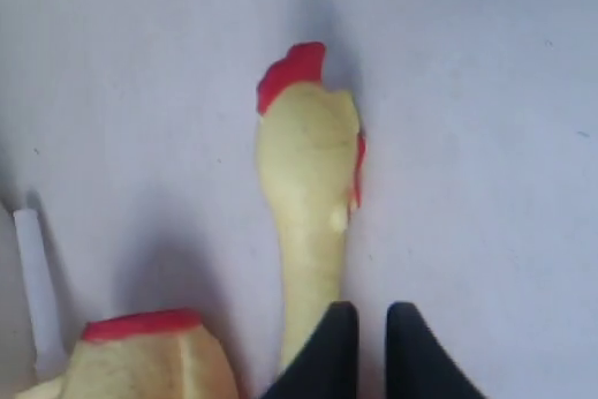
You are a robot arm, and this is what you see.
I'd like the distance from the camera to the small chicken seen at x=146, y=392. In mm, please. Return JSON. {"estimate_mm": 241}
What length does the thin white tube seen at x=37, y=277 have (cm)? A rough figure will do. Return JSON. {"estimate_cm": 9}
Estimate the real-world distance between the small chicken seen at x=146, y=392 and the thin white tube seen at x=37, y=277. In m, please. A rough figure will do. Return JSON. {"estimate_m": 0.12}
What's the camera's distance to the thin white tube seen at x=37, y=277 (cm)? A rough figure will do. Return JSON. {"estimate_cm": 31}
